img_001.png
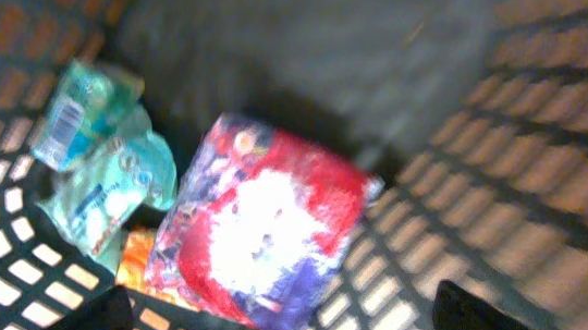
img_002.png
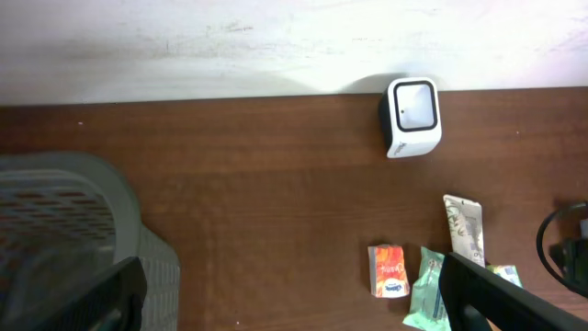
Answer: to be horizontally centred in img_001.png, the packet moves right.
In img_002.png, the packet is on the right.
